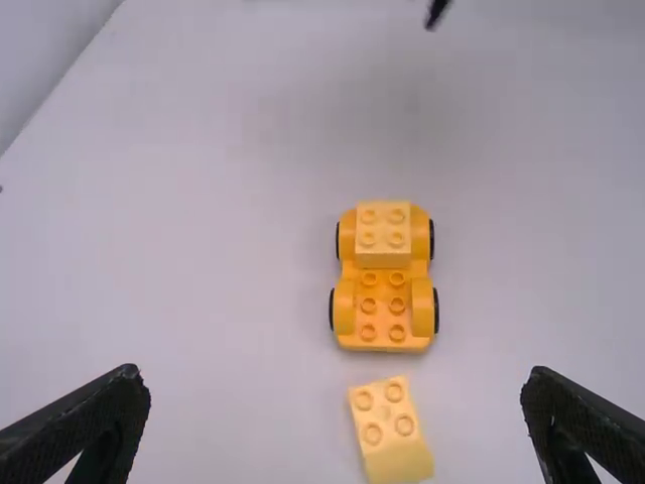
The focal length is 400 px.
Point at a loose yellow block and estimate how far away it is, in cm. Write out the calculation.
Pixel: (391, 429)
Opposite edges: (358, 441), (418, 426)
Size in the image = √((418 − 358)² + (441 − 426)²) = 62 px
Real size ≈ 3.0 cm
Depth = focal length × real size / size in the image = 400 × 3.0 / 62 = 19.4 cm
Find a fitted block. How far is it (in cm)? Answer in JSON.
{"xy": [383, 234], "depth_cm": 22.8}
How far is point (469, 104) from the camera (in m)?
0.328
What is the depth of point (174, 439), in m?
0.226
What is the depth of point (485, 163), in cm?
29.3
